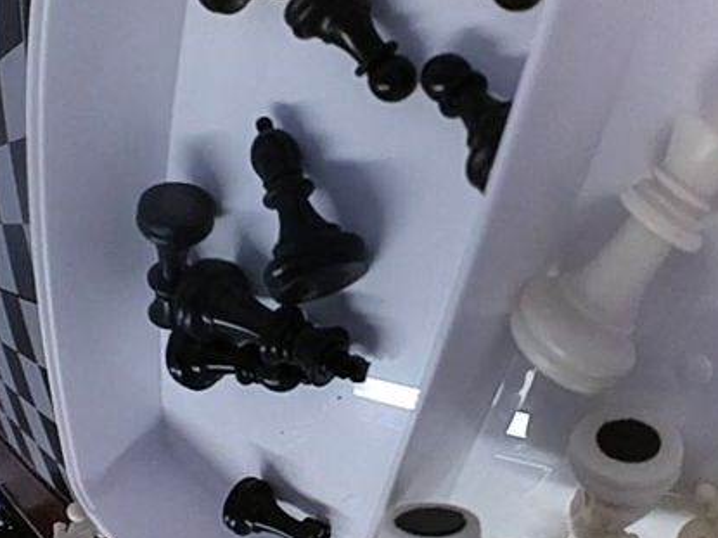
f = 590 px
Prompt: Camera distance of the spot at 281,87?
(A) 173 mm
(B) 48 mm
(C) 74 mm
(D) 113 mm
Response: (D)

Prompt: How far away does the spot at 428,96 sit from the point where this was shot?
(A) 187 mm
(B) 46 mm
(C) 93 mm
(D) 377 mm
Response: (C)

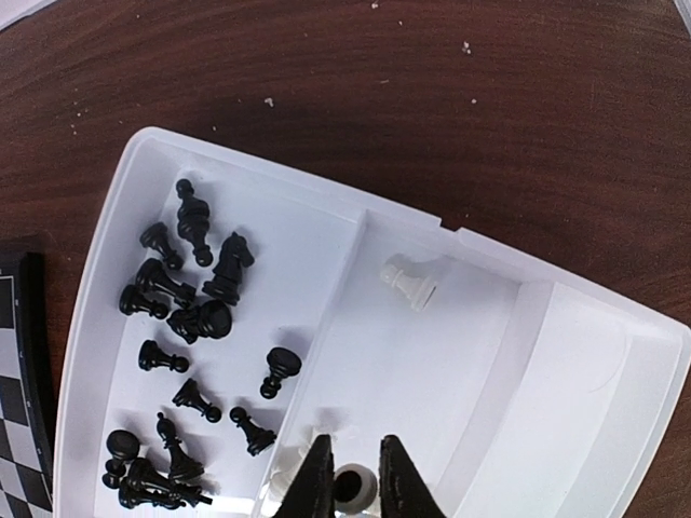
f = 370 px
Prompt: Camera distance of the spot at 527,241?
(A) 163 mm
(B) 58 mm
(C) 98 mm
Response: (A)

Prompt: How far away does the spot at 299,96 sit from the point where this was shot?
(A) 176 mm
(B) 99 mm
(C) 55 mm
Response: (A)

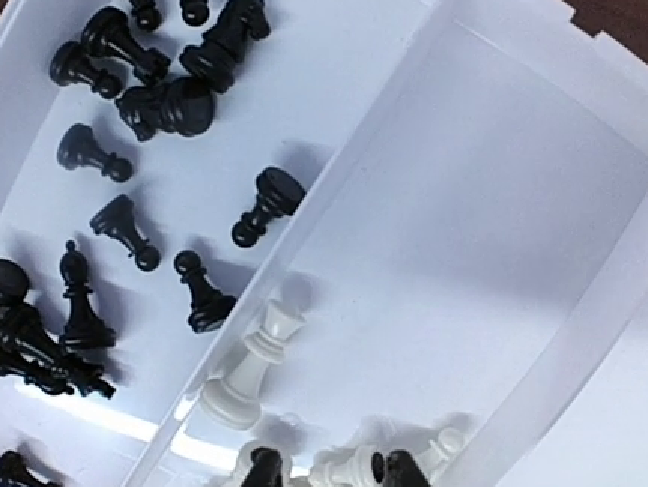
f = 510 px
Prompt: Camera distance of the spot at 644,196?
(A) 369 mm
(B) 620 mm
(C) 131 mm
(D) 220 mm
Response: (C)

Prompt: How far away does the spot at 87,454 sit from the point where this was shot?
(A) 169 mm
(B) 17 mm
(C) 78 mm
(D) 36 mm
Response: (A)

